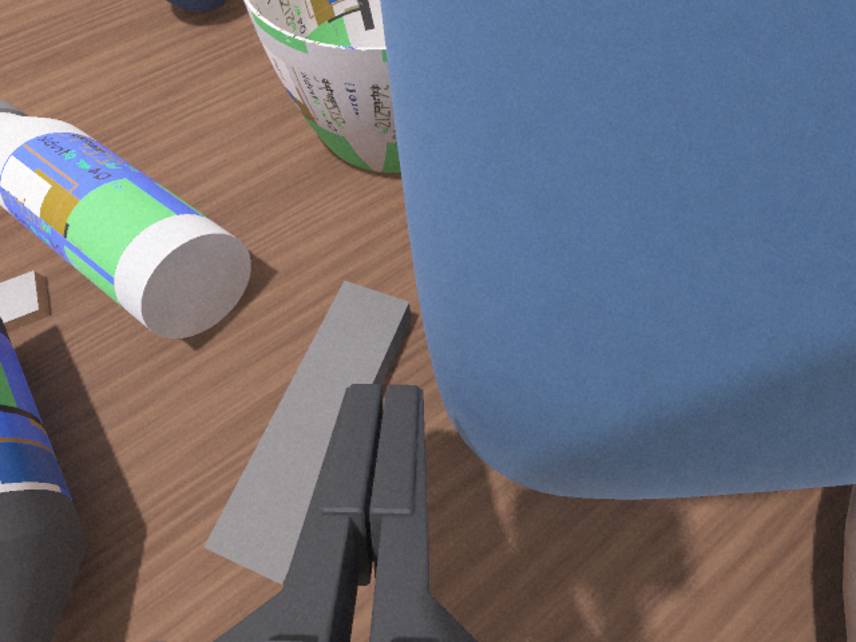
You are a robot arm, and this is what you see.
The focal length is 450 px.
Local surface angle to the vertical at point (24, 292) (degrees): 90
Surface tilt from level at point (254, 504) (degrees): 0
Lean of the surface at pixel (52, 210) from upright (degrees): 58
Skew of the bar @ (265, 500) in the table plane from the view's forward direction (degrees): 24
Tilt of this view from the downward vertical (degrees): 25
